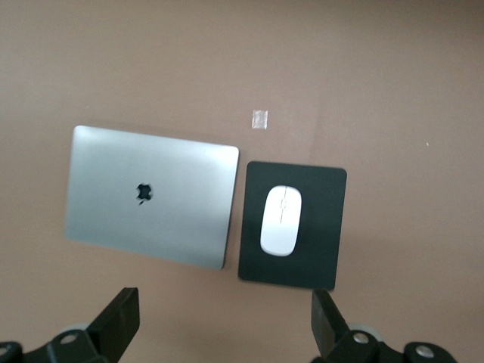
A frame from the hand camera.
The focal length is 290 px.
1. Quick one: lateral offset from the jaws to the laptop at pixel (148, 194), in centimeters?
15.8 cm left.
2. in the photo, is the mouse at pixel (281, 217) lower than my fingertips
No.
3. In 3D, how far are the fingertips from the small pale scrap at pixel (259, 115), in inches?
14.5 in.
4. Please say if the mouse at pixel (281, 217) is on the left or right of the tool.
Right.
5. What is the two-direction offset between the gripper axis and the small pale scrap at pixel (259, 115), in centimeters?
3.5 cm right, 14.8 cm up.
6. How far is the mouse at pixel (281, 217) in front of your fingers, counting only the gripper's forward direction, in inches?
12.1 in.
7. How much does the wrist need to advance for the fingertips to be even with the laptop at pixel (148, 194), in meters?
0.349 m.
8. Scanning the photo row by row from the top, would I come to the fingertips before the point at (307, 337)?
Yes.
